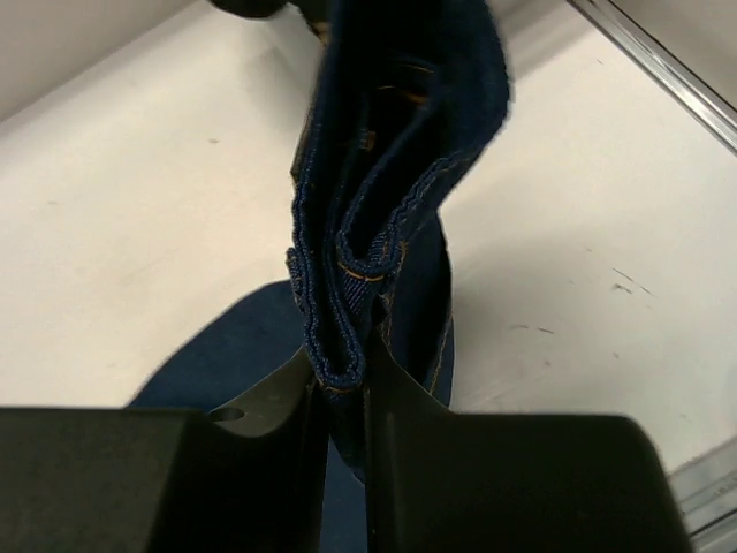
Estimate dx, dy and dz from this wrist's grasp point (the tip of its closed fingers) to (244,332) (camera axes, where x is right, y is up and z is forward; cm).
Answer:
(-10.5, -2.9, 25.3)

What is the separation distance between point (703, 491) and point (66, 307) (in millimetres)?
593

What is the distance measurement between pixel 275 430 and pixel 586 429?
0.146 feet

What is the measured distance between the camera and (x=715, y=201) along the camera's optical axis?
0.368 m

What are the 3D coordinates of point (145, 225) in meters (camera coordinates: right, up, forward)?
(-0.241, 0.061, 0.482)

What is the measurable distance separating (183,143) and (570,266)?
1.404 ft

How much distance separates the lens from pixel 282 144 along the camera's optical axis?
479 mm

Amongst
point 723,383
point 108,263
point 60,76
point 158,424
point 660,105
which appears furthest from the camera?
point 60,76

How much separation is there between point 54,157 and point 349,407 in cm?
61.2

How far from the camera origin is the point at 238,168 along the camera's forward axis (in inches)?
18.94

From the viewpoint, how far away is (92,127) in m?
0.548

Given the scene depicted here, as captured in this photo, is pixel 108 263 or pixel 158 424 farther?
pixel 108 263

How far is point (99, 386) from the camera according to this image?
42.9cm

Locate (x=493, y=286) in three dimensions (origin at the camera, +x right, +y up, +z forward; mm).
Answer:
(106, -4, 382)

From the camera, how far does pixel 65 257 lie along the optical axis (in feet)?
1.612

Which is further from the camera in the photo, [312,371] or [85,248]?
[85,248]

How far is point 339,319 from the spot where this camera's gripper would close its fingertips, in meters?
0.047

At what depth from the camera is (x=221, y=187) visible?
478mm

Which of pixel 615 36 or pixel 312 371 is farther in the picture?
pixel 615 36

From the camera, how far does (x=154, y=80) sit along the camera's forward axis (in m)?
0.552

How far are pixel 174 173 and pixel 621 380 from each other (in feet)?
1.575

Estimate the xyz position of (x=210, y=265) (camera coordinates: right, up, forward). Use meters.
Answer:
(-0.159, 0.016, 0.449)

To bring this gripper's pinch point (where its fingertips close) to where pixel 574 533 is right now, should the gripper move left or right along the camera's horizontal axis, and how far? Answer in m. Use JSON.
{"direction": "right", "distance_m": 0.019}

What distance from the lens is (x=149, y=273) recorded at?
1.513 ft

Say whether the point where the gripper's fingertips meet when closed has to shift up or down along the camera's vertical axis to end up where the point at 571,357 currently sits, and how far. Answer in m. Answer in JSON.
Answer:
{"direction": "down", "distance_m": 0.043}

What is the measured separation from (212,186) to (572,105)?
0.371 meters

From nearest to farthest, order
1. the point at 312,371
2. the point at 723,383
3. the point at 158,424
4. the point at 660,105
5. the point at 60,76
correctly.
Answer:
the point at 158,424 < the point at 312,371 < the point at 723,383 < the point at 660,105 < the point at 60,76
